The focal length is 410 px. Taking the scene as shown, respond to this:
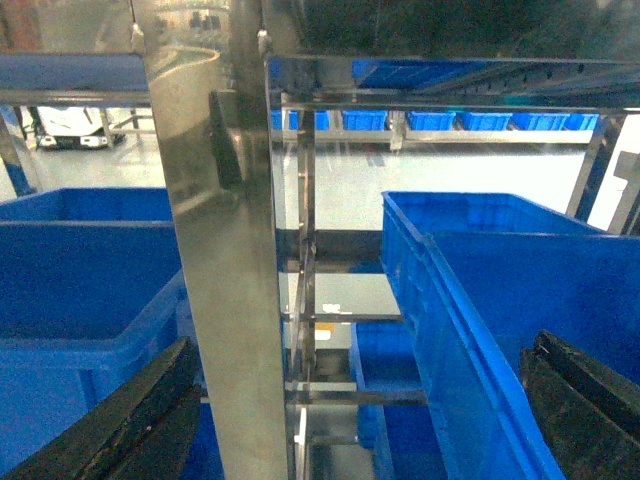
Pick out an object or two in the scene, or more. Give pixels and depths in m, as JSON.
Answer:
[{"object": "broad shelf post", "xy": [220, 250], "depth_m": 0.149}]

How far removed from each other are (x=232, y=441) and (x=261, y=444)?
0.58 inches

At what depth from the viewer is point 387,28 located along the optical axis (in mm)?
113

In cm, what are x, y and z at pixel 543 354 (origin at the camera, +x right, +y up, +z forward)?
(5.1, -2.5, 9.4)

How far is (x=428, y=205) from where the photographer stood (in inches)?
38.43

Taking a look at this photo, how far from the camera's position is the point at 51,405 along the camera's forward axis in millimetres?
308

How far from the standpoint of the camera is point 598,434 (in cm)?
7.8

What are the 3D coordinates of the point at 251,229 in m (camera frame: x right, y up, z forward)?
(-0.027, 0.007, 0.145)

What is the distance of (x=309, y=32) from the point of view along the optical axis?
0.11 m

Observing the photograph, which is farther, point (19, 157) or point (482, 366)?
point (19, 157)

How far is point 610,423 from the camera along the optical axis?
0.248ft

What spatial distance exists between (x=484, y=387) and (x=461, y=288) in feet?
0.39

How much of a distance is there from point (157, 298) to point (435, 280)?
0.944 feet

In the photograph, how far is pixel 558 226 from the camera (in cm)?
78.1

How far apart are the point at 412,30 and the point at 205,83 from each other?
62 mm

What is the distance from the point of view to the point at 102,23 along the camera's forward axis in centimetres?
11.4

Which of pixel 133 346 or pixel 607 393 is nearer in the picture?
pixel 607 393

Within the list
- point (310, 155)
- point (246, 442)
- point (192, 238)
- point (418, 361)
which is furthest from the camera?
point (310, 155)
